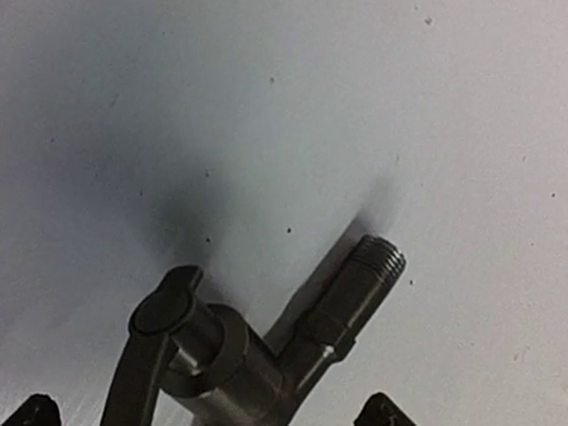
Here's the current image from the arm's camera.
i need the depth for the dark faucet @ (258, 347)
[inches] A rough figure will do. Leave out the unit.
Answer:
5
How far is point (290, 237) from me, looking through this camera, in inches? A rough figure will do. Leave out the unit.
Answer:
7
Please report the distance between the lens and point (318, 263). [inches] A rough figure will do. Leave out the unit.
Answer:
7
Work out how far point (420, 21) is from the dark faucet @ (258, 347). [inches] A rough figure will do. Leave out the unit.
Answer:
6
